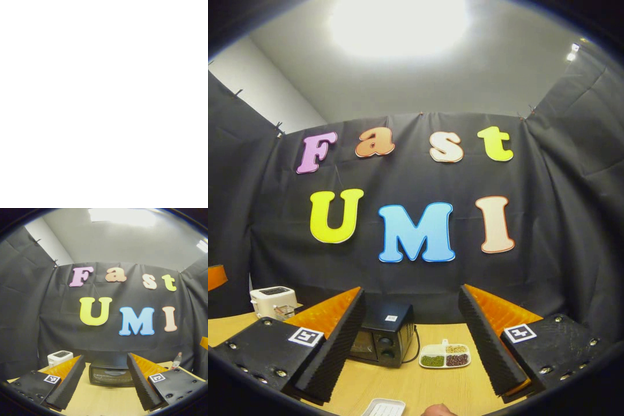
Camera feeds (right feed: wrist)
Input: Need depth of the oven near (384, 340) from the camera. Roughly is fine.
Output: 34 centimetres
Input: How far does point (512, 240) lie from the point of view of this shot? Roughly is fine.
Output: 81 centimetres
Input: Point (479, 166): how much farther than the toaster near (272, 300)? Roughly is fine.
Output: 51 centimetres
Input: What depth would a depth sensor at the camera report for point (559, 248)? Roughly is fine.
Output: 73 centimetres
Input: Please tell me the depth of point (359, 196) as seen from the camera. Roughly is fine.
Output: 96 centimetres
